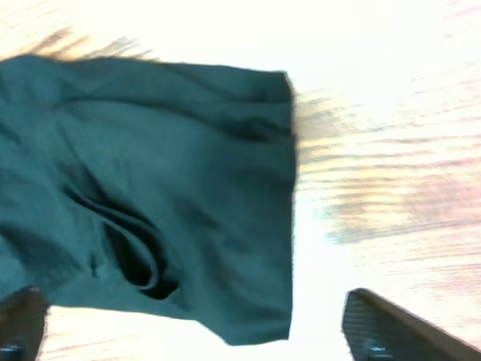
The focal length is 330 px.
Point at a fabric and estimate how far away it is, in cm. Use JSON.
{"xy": [90, 174], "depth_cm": 27.5}
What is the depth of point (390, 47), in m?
0.209
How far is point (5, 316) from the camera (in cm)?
7.5
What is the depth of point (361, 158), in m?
0.233
